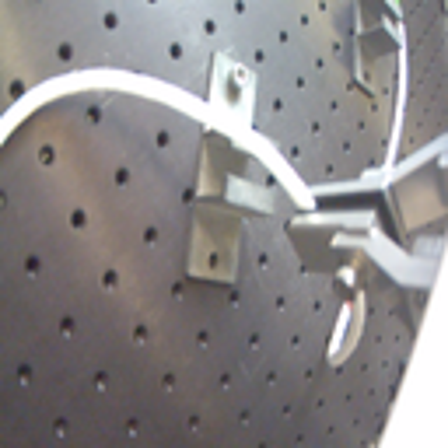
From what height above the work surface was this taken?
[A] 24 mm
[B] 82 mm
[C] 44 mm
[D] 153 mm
D
